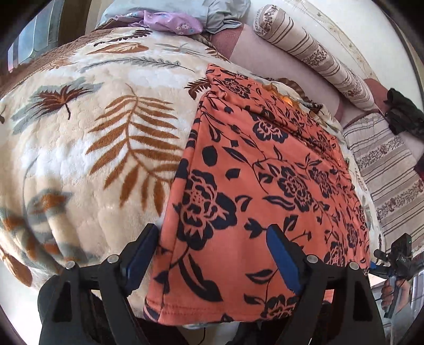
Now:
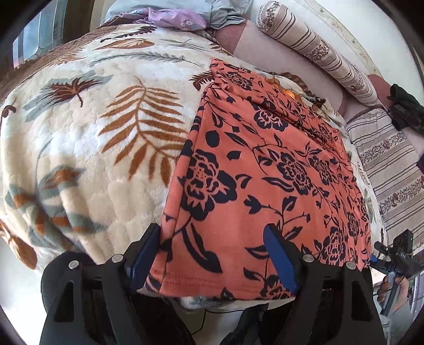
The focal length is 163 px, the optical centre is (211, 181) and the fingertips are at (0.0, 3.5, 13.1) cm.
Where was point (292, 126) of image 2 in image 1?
[291, 137]
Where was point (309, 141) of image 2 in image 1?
[309, 152]
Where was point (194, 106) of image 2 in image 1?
[190, 117]
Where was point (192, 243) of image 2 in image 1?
[190, 275]
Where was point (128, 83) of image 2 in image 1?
[119, 92]
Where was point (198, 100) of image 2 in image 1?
[194, 111]
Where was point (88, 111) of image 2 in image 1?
[75, 124]
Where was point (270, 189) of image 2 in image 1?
[271, 209]
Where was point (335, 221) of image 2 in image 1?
[335, 236]
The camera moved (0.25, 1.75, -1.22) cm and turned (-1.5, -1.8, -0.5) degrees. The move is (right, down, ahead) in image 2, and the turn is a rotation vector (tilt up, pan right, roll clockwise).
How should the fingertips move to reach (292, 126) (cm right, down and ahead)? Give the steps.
Match in image 1: (291, 137)
Lens distortion: too large to triangulate
Depth ≈ 25.7 cm
Right of the camera ≈ 14.6 cm
Down from the camera ≈ -10.0 cm
Offset = (right, down, depth) − fingertips = (14.6, -10.0, 25.7) − (0.0, 3.5, 13.1) = (14.6, -13.5, 12.6) cm
Is that point where the fingertips would close? no
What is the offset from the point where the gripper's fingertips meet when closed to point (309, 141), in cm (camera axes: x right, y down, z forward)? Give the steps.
Match in image 1: (309, 152)
Lens distortion: too large to triangulate
Depth ≈ 26.0 cm
Right of the camera ≈ 18.4 cm
Down from the camera ≈ -7.5 cm
Offset = (right, down, depth) − fingertips = (18.4, -7.5, 26.0) − (0.0, 3.5, 13.1) = (18.4, -11.0, 12.9) cm
Is that point where the fingertips would close? no
